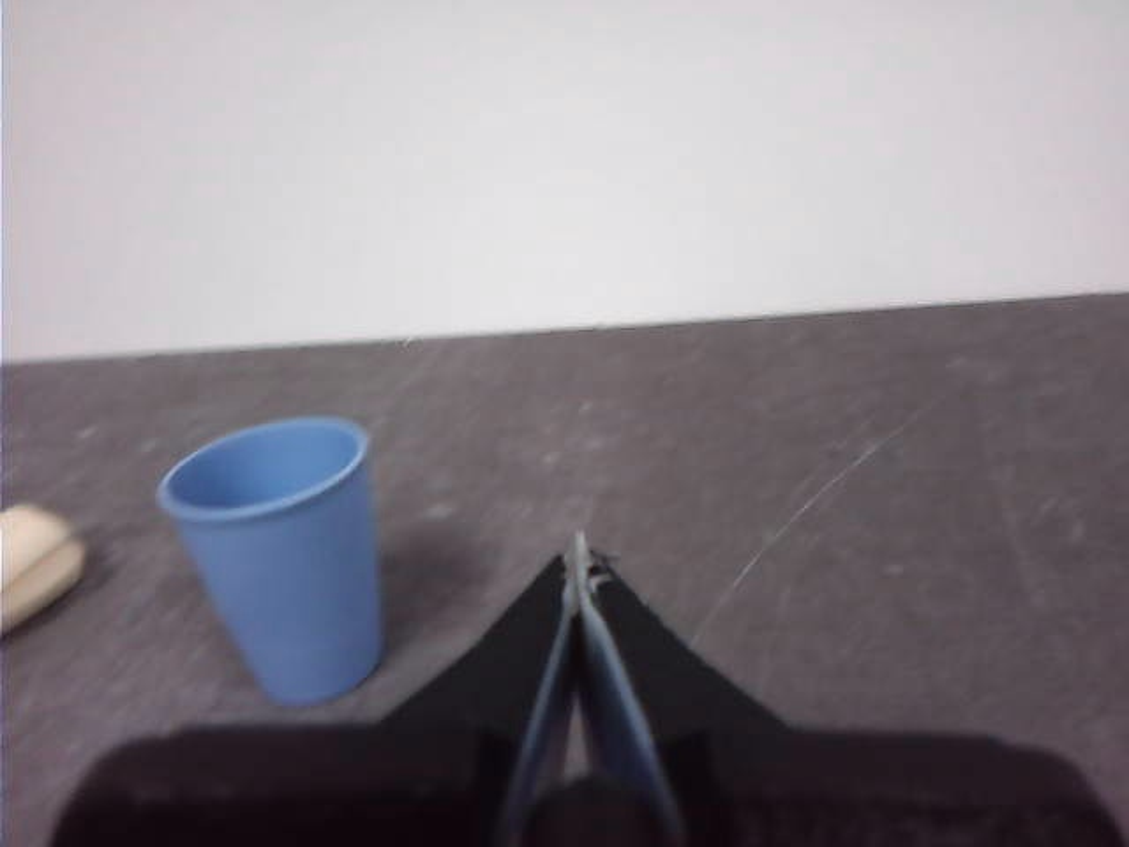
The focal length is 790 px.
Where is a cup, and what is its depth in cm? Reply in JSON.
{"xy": [272, 581], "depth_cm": 31.7}
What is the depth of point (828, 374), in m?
0.615
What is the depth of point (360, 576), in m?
0.345
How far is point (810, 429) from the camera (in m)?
0.535
